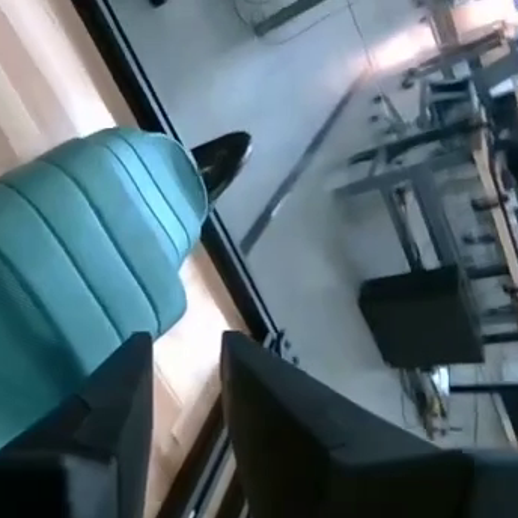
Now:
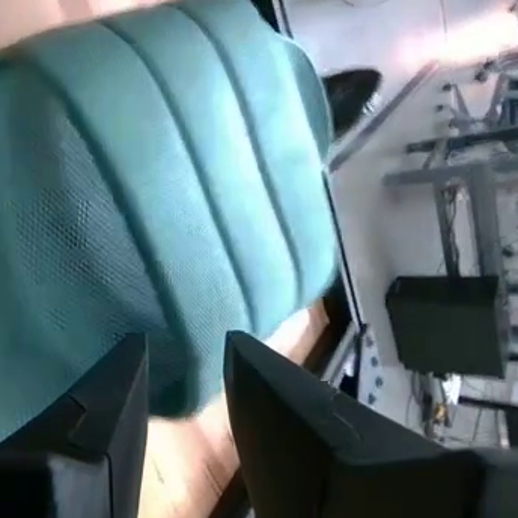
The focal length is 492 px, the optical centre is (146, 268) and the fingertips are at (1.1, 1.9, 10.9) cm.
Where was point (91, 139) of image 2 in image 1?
[2, 256]
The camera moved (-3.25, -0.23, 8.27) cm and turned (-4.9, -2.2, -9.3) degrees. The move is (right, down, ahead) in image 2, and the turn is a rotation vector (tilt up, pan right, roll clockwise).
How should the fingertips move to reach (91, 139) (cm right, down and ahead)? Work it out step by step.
Match in image 1: (2, 256)
Lens distortion: small
With the camera's turn undone = (2, 256) rotated by (4.9, 2.2, 9.3) degrees = (28, 193)
Shift in x = 28 - 91 = -63 px
Pixels from centre = 28 - 146 = -118 px
Depth = (focal length * move right - pixels from centre * move ahead) / shift = (492 * (-3.25) - (-118) * 8.27) / (-63) = (-1599 - (-975.86)) / (-63) = -623.14 / (-63) = 9.9 cm
Right of the camera = (x - centre x) * depth / focal length = (91 - 146) * 9.9 / 492 = -1.1 cm
Down from the camera = (y - centre y) * depth / focal length = (139 - 268) * 9.9 / 492 = -2.6 cm
Offset = (right, down, depth) - fingertips = (-1.1, -2.6, 9.9) - (1.1, 1.9, 10.9) = (-2.2, -4.5, -1.0) cm
Between the fingers? no
